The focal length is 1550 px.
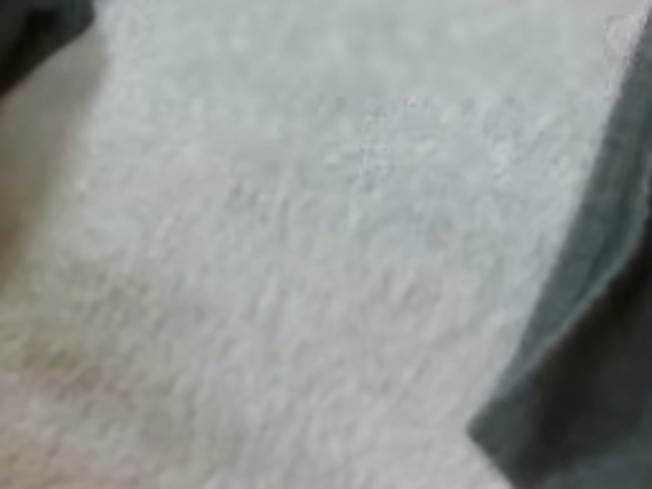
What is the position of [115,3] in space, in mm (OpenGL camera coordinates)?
(-63, 72, -467)

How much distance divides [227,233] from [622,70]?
0.12 meters

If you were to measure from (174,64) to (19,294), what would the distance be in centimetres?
8.5

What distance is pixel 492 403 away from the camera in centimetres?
36.2

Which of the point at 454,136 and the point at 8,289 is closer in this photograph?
the point at 454,136

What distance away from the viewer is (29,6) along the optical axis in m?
0.48

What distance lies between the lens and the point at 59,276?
18.05 inches

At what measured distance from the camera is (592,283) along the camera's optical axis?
35.1 centimetres

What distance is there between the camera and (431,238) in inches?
15.09

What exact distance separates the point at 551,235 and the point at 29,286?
0.17 metres

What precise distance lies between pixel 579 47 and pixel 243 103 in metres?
0.10

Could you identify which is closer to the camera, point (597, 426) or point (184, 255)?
point (597, 426)

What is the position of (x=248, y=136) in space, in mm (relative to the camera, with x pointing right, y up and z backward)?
(-21, 30, -426)

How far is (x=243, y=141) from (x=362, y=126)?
1.57 inches

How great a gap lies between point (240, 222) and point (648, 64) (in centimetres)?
12.2

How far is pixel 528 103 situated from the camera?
375 mm

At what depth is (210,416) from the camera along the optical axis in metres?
0.41

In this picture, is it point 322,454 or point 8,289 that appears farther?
point 8,289

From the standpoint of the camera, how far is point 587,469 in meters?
0.34

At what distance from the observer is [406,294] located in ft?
1.26

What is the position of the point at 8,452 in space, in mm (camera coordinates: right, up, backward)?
(-93, -61, -456)
